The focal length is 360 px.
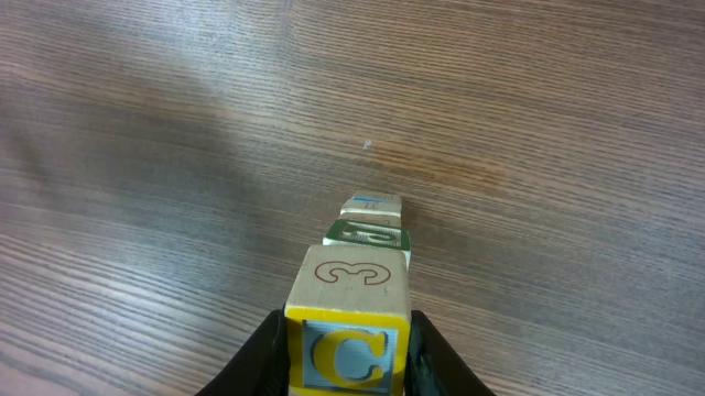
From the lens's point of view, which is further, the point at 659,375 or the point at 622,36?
the point at 659,375

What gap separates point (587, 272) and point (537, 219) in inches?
1.87

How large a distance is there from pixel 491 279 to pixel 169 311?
240 mm

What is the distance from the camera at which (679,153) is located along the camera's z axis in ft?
0.682

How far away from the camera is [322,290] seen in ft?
0.301

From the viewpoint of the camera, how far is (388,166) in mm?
233

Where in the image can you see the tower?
[370, 232]

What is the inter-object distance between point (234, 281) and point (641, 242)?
0.271m

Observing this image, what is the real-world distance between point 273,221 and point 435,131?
12.5cm

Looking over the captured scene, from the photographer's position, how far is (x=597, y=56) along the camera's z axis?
0.674 feet

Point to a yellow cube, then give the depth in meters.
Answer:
(347,288), 0.093 meters

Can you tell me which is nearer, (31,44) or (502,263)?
(502,263)

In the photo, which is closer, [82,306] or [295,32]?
[295,32]

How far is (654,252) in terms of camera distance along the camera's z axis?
8.60 inches

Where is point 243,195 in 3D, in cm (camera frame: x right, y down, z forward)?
(-7.4, -0.1, 25.1)

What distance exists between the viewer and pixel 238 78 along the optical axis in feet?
0.779

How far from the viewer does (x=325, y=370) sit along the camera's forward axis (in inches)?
3.48

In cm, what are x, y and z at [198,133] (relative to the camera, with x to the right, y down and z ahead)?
(-10.5, -4.4, 24.8)

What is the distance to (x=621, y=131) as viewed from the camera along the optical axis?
210mm
